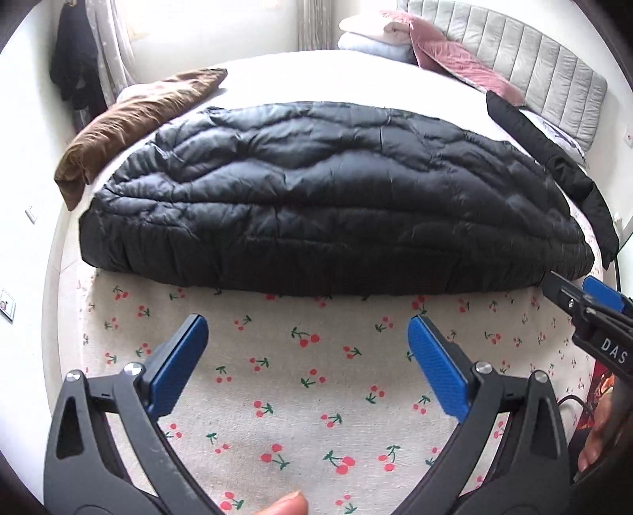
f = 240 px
Query: So how far away from us is pixel [286, 375] in this picture (inches)?
Result: Somewhere near 5.4 inches.
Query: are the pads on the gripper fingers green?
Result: no, they're blue
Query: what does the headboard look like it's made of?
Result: It looks like padded, stitched upholstery in a light grey material.
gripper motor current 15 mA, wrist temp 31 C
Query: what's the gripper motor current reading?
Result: 15 mA
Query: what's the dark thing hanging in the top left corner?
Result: It looks like a piece of dark clothing hanging by the curtain.
